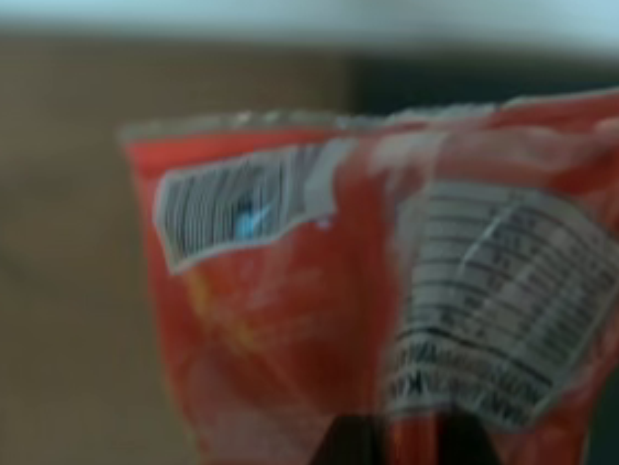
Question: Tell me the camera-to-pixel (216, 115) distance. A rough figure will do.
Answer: 13 in.

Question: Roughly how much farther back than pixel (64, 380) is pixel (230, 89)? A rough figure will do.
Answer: 2 in.

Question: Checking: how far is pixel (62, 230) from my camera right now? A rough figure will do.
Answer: 13 in.

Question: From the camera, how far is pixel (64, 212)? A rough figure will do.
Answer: 13 in.

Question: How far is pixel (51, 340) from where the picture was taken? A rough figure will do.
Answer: 12 in.

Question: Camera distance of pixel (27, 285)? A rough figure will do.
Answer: 12 in.

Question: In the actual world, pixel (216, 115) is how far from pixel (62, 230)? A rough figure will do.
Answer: 3 in.

